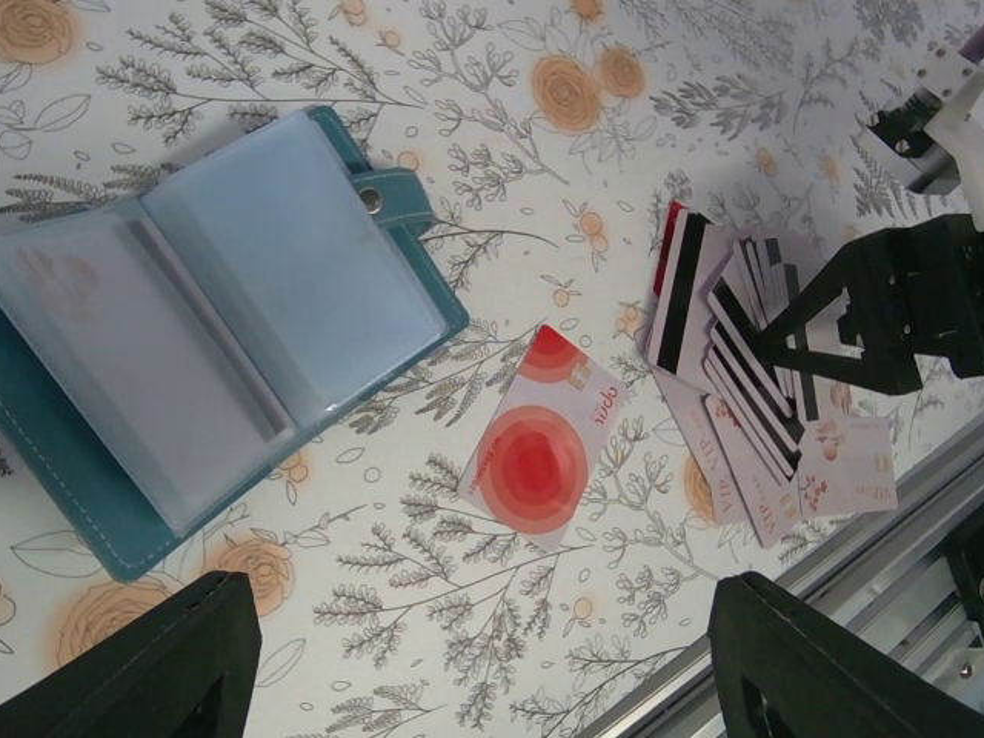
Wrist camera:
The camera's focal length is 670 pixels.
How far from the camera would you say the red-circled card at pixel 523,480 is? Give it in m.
0.28 meters
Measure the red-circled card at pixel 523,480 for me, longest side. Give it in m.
0.08 meters
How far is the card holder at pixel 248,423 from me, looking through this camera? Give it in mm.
218 millimeters
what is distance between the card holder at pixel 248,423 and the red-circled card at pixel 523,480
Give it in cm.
12 centimeters
